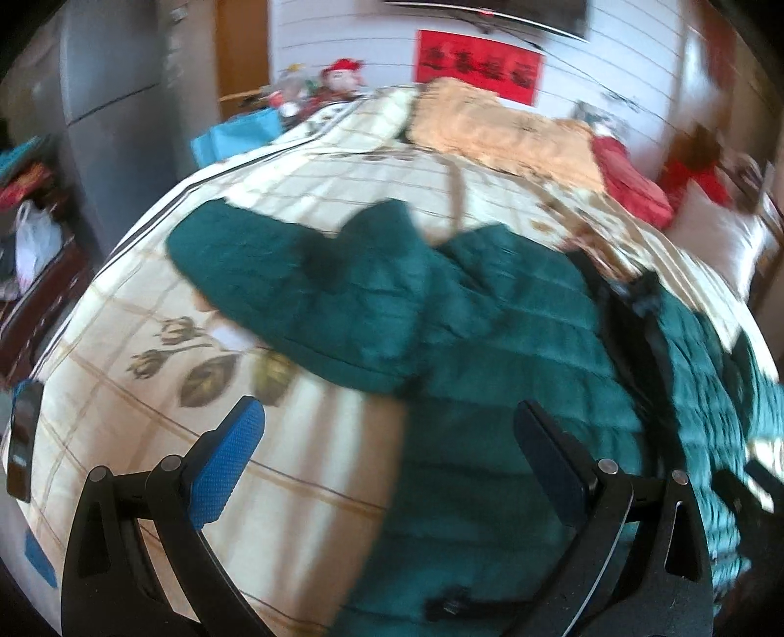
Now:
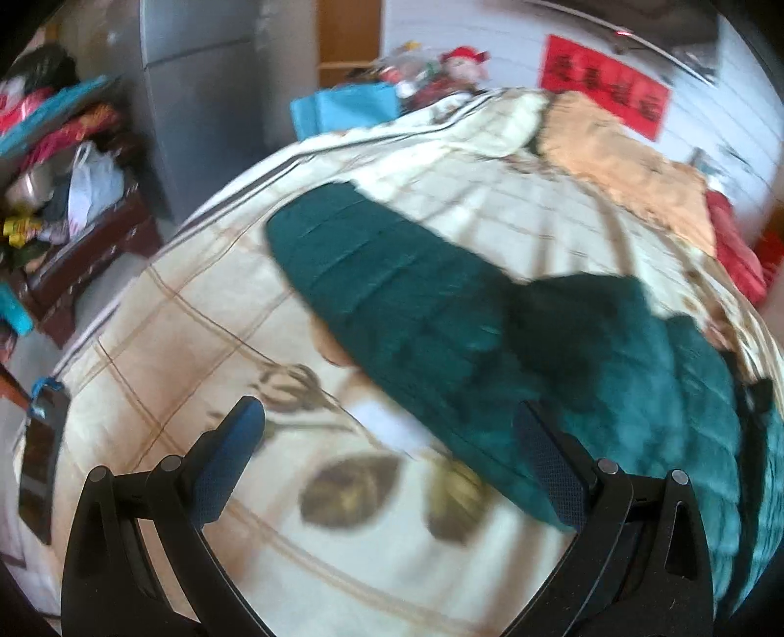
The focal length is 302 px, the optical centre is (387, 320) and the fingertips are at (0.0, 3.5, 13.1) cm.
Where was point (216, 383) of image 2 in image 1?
[137, 339]
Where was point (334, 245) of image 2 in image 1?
[208, 241]
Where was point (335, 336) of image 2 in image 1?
[206, 295]
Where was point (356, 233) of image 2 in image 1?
[220, 231]
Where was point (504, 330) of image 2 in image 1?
[301, 264]
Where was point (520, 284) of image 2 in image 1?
[330, 238]
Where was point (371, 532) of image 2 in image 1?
[218, 403]
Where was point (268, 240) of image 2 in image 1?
[168, 250]
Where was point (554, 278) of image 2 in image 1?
[347, 224]
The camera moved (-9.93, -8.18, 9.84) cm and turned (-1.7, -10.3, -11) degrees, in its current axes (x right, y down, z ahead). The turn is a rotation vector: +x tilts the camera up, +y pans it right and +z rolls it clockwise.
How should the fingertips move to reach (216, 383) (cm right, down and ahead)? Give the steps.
Same point in image 1: (137, 339)
Lens distortion: too large to triangulate
Depth by eye ≈ 19.3 cm
Right of the camera ≈ -12.5 cm
Down from the camera ≈ 4.6 cm
From the fingertips = (right, down, depth) - fingertips = (-12.5, 4.6, 19.3) - (0.0, 3.5, 13.1) = (-12.5, 1.1, 6.2) cm
If I closed now, would that point be between the fingertips? no
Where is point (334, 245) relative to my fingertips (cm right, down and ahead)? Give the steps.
Same point in image 1: (208, 241)
Lens distortion: too large to triangulate
Depth by eye ≈ 25.3 cm
Right of the camera ≈ -4.5 cm
Down from the camera ≈ -6.5 cm
From the fingertips = (right, down, depth) - fingertips = (-4.5, -6.5, 25.3) - (0.0, 3.5, 13.1) = (-4.5, -10.0, 12.2) cm
If I closed now, would that point be between the fingertips? no
